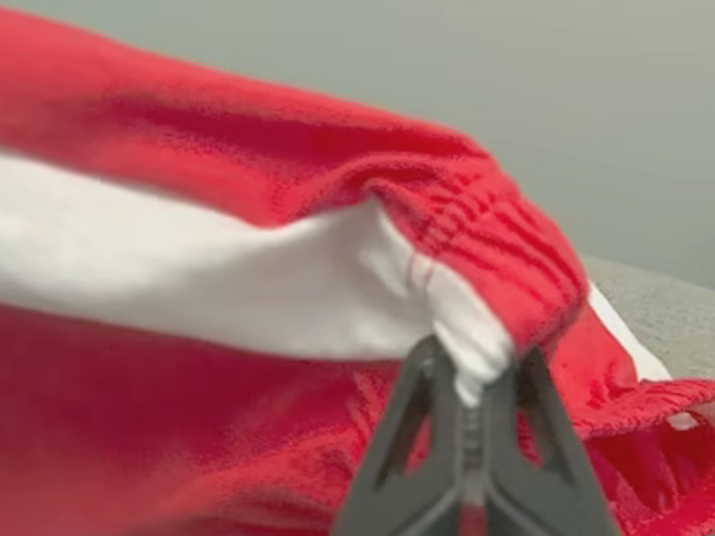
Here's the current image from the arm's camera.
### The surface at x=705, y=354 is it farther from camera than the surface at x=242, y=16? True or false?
False.

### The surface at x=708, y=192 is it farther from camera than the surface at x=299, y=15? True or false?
False.

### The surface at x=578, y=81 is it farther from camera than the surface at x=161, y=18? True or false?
False.

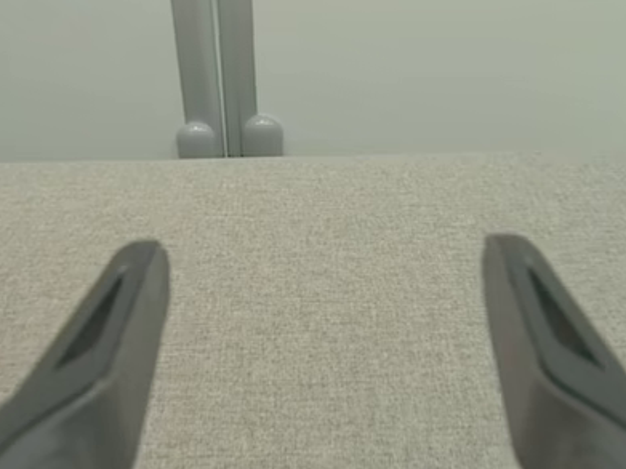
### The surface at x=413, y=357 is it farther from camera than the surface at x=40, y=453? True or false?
True.

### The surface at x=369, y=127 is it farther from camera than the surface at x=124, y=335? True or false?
True.

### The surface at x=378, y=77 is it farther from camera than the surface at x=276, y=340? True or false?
True.

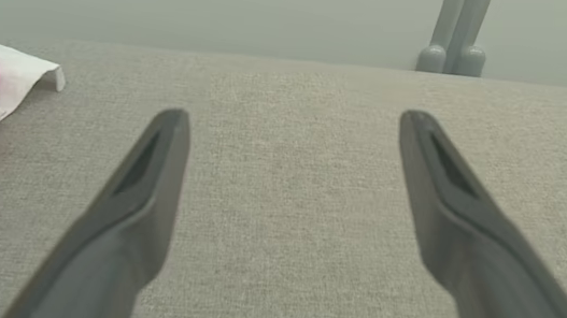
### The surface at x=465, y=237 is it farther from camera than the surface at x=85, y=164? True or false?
False.

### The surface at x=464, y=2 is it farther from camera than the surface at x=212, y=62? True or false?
True.

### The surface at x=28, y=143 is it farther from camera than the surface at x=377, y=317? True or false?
True.

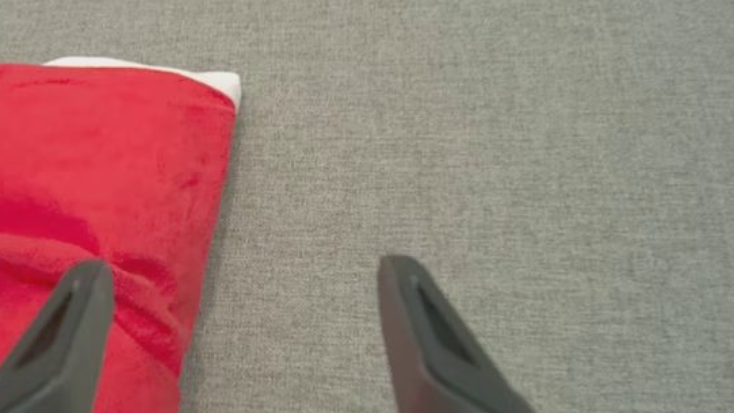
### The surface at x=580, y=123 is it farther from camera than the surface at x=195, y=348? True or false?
True.

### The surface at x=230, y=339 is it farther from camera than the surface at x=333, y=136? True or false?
False.

